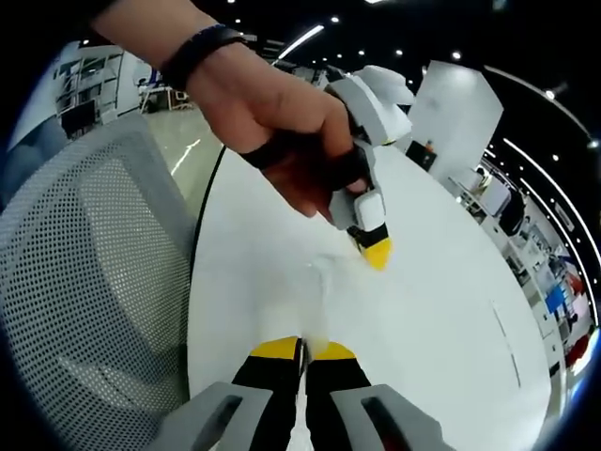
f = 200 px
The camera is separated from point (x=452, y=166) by 1690 millimeters.
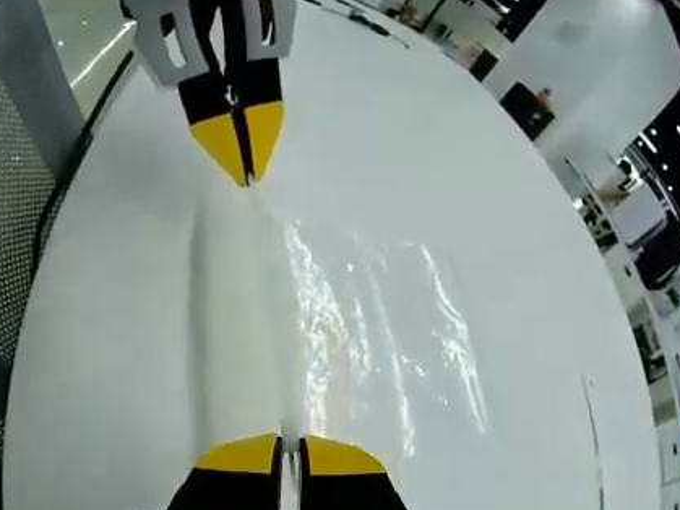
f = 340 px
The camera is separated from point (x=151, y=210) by 191 millimeters.
